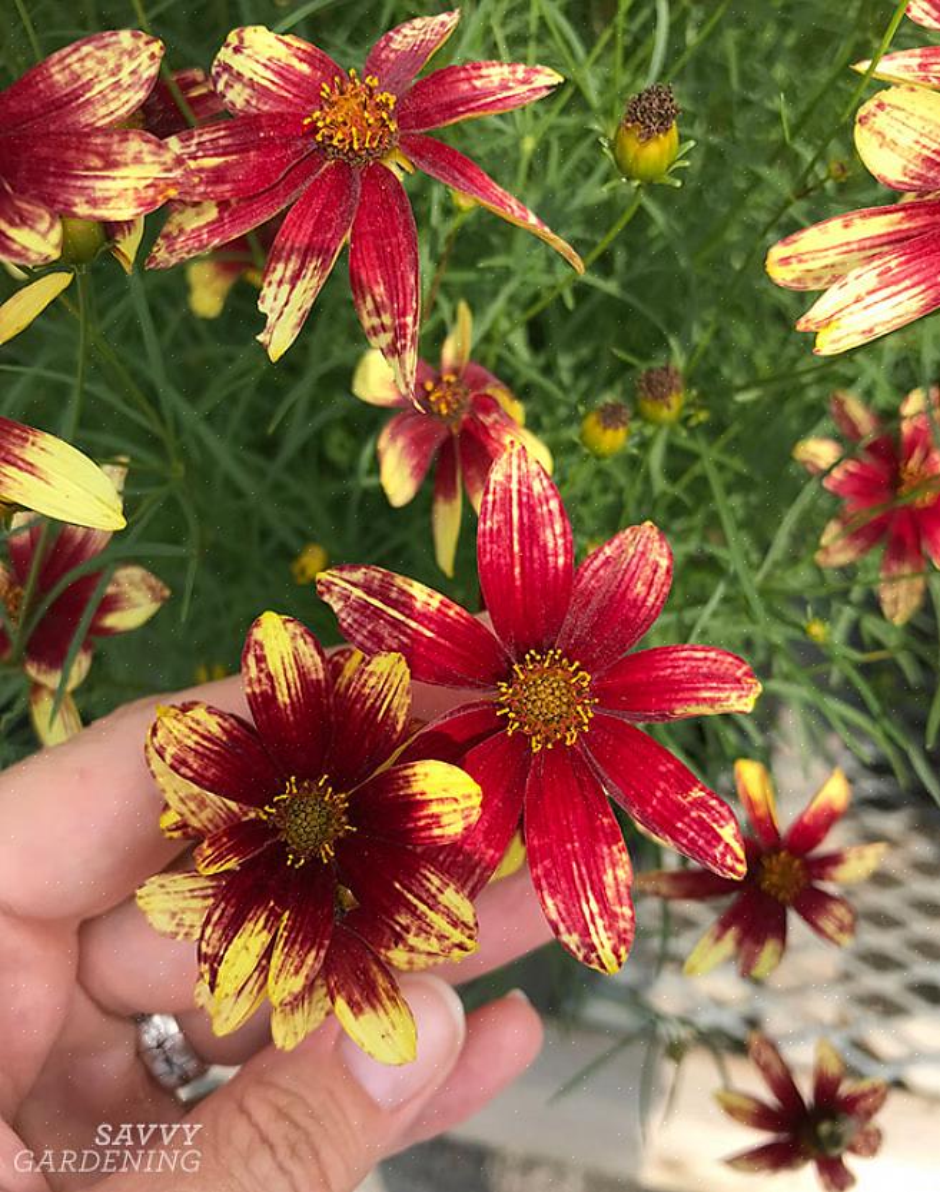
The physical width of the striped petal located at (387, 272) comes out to 6 millimetres.
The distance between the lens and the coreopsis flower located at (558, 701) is 159 millimetres.
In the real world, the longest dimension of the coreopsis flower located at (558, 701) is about 46 millimetres.
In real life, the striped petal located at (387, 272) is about 21 millimetres long.
